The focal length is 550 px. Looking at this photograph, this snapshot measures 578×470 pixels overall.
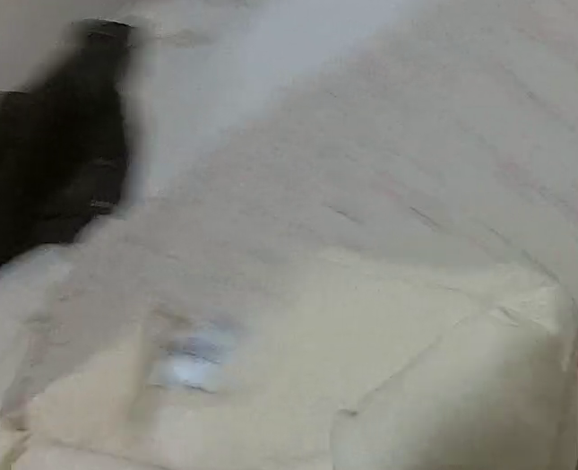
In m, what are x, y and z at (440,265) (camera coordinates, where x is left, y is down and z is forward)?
(-0.065, 0.013, 0.234)

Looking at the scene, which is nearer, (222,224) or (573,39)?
(573,39)

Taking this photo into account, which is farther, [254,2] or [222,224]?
[254,2]

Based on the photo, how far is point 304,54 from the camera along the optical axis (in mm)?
553

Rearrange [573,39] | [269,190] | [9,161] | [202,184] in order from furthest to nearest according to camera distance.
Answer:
[9,161]
[202,184]
[269,190]
[573,39]

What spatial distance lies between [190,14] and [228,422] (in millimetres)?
774

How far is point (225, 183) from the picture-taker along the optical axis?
19.93 inches

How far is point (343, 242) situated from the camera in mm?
303

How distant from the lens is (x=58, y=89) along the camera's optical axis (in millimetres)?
745

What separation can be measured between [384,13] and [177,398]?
1.222 feet

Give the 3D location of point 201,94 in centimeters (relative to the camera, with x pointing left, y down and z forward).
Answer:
(12.1, -18.5, 71.3)

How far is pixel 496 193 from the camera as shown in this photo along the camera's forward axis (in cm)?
23.7

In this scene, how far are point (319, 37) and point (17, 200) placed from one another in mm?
491

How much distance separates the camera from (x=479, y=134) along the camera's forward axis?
0.894 feet

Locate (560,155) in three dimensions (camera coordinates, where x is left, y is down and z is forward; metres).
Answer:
(-0.115, -0.038, 0.220)

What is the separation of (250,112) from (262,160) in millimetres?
118

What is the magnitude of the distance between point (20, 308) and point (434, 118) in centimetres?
61.1

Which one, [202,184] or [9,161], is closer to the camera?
[202,184]

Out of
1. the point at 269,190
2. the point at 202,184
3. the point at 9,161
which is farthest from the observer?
the point at 9,161

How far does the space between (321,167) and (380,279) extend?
0.151m

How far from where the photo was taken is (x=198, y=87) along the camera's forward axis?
734mm

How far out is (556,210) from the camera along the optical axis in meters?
0.205

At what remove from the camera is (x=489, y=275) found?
0.684 ft
